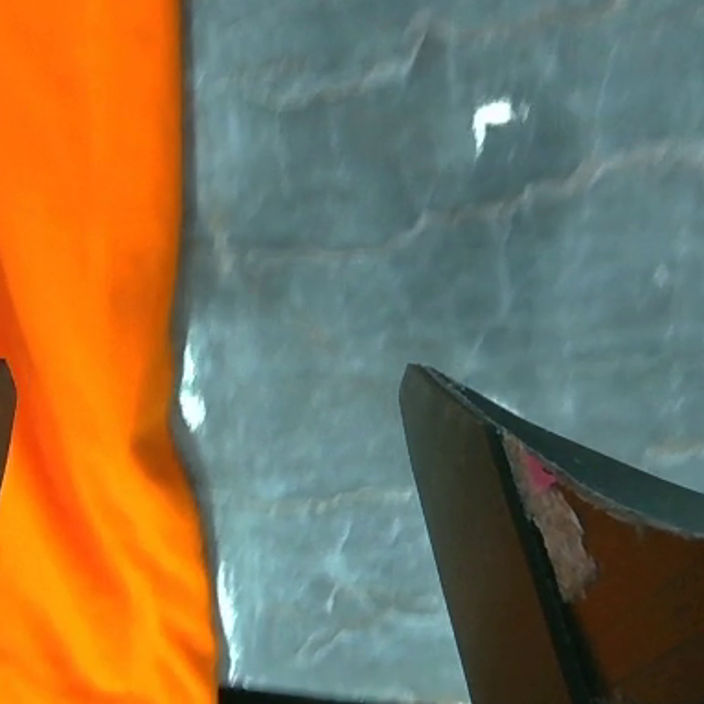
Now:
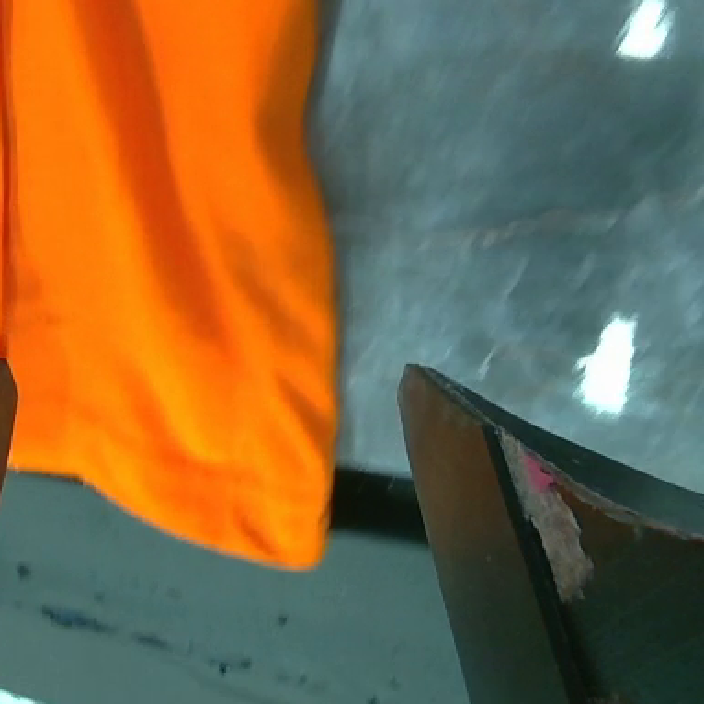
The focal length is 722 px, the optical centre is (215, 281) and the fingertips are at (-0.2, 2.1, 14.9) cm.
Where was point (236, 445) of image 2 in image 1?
[133, 679]
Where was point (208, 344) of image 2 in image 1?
[104, 598]
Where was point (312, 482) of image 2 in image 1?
out of view
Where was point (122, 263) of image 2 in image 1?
[25, 535]
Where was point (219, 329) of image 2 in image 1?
[112, 587]
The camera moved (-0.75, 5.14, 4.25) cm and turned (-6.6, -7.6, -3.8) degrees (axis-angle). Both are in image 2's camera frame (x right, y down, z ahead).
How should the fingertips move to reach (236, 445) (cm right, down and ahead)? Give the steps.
Match in image 1: (133, 679)
Lens distortion: small
With the camera's turn undone = (133, 679) rotated by (6.6, 7.6, 3.8) degrees = (209, 571)
Shift in y = 571 - 445 = 126 px
Pixels from centre = 571 - 281 = 290 px
Depth = (focal length * move down - pixels from centre * move ahead) / shift = (722 * 5.14 - 290 * 4.25) / 126 = (3711.08 - 1232.5) / 126 = 2478.58 / 126 = 19.7 cm
Right of the camera = (x - centre x) * depth / focal length = (236 - 215) * 19.7 / 722 = 0.6 cm
Down from the camera = (y - centre y) * depth / focal length = (445 - 281) * 19.7 / 722 = 4.5 cm
Offset = (right, down, depth) - fingertips = (0.6, 4.5, 19.7) - (-0.2, 2.1, 14.9) = (0.8, 2.4, 4.8) cm
Between the fingers? no
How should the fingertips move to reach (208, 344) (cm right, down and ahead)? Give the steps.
Match in image 1: (104, 598)
Lens distortion: small
With the camera's turn undone = (104, 598) rotated by (6.6, 7.6, 3.8) degrees = (186, 495)
Shift in y = 495 - 344 = 151 px
Pixels from centre = 495 - 281 = 214 px
Depth = (focal length * move down - pixels from centre * move ahead) / shift = (722 * 5.14 - 214 * 4.25) / 151 = (3711.08 - 909.5) / 151 = 2801.58 / 151 = 18.6 cm
Right of the camera = (x - centre x) * depth / focal length = (208 - 215) * 18.6 / 722 = -0.2 cm
Down from the camera = (y - centre y) * depth / focal length = (344 - 281) * 18.6 / 722 = 1.6 cm
Offset = (right, down, depth) - fingertips = (-0.2, 1.6, 18.6) - (-0.2, 2.1, 14.9) = (0.0, -0.5, 3.7) cm
Between the fingers? no
